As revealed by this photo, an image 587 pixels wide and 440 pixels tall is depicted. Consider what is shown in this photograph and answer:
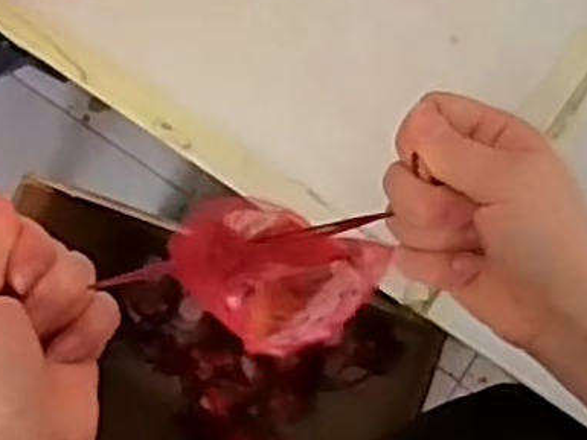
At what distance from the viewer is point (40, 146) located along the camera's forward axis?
142.6 centimetres

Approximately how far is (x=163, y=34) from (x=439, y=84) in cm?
18.3

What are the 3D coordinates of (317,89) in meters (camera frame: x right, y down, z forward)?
(0.017, -0.087, 0.641)

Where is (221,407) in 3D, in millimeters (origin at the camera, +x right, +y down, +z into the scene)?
(-92, 250, 1303)

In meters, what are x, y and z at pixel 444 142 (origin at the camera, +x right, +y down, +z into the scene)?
(0.059, -0.031, 0.371)

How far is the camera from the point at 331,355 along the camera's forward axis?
1.334m

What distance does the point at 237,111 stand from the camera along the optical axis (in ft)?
2.112

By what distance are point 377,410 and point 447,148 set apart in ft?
3.279

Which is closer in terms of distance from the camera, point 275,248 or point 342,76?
point 275,248

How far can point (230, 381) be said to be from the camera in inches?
50.98

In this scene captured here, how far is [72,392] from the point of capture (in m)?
0.396

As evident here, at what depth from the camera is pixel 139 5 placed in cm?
65.7

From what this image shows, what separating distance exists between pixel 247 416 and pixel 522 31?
83.7 centimetres

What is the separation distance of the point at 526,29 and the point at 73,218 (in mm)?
548

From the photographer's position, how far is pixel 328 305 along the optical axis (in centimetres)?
42.3

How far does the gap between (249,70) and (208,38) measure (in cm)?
3.4

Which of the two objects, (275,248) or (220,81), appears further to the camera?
(220,81)

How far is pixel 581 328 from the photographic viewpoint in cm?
34.9

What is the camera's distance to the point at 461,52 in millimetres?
624

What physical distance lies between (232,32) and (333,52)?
0.220 feet
